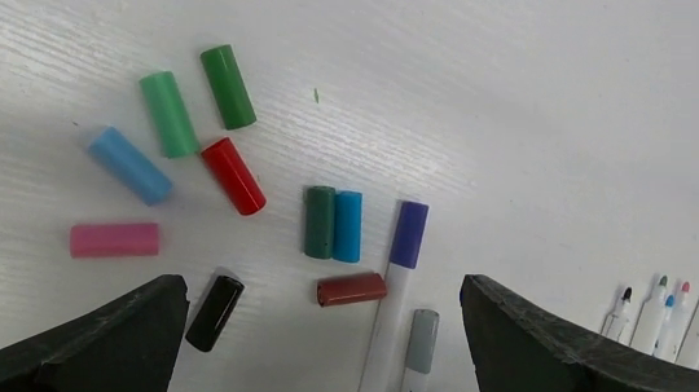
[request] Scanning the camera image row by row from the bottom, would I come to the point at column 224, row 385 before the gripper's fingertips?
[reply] Yes
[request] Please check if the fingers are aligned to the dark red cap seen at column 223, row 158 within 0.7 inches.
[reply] No
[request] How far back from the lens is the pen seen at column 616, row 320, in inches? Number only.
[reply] 12.2
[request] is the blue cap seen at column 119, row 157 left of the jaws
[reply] Yes
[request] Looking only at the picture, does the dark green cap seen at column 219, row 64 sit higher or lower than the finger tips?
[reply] Higher
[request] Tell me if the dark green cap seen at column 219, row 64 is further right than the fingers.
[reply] No
